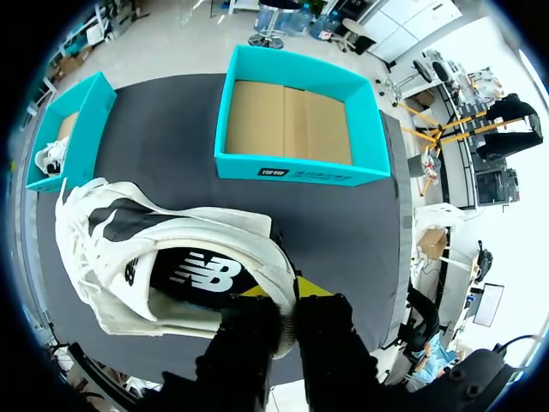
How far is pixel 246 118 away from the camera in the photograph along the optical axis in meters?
0.401

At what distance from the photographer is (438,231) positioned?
1.592m

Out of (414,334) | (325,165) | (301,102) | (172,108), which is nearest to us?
(325,165)

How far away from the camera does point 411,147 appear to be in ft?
5.717

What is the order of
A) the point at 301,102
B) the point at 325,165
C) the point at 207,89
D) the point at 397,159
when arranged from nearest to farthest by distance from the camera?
the point at 325,165, the point at 207,89, the point at 301,102, the point at 397,159

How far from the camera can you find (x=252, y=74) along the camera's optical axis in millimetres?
375

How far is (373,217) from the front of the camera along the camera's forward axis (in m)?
0.516

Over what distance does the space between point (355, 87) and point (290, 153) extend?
29.6cm

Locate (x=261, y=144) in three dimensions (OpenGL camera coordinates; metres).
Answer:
(-0.065, 0.160, -0.410)

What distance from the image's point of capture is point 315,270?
1.463 feet

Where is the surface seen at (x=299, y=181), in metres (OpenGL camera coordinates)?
(0.028, 0.071, -0.428)

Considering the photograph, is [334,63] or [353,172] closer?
[353,172]

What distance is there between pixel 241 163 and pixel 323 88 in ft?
1.222

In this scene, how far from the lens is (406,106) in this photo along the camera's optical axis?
168.3 centimetres

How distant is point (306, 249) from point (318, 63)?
0.478m

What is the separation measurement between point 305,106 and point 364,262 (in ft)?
1.608

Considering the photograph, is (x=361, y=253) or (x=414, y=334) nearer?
(x=361, y=253)

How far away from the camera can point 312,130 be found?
17.98 inches

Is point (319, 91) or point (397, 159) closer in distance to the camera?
point (319, 91)

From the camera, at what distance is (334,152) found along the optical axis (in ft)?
1.555

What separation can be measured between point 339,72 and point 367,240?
1.616 ft

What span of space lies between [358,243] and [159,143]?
0.599 m

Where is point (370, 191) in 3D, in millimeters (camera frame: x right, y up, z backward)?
(254, 60, -516)
